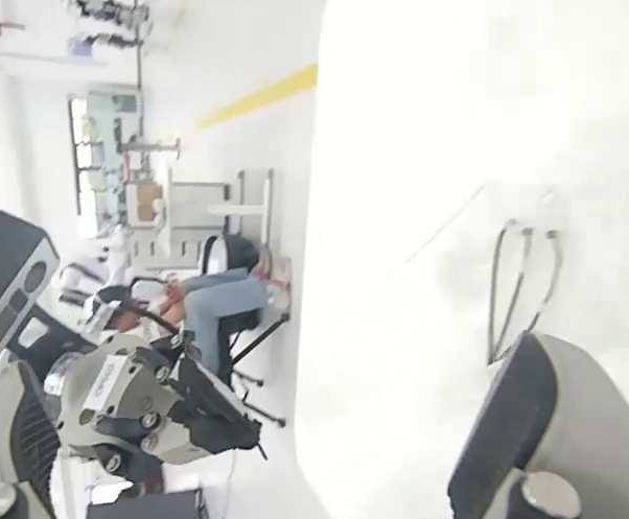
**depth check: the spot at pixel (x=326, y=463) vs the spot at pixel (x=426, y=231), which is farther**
The spot at pixel (x=326, y=463)

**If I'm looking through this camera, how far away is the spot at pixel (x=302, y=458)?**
~585 mm

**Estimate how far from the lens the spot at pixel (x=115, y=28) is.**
~6201 mm

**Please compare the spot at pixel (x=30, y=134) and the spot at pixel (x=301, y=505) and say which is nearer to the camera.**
The spot at pixel (x=301, y=505)

